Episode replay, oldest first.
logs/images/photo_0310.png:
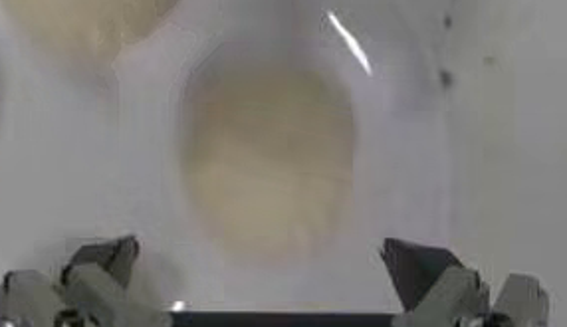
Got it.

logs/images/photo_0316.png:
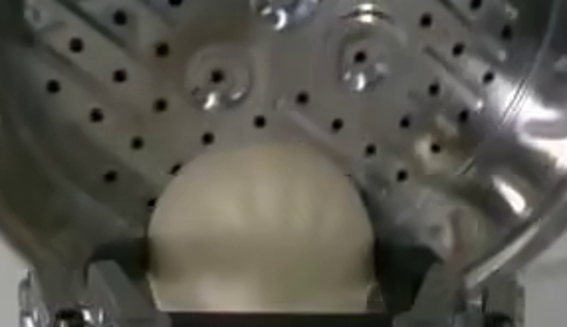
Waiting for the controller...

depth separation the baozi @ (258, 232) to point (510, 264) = 0.08m
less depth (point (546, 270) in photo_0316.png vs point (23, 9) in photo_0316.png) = Point (23, 9) in photo_0316.png
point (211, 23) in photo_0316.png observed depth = 0.30m
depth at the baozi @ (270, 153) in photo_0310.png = 0.31m
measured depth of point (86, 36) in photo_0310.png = 0.28m
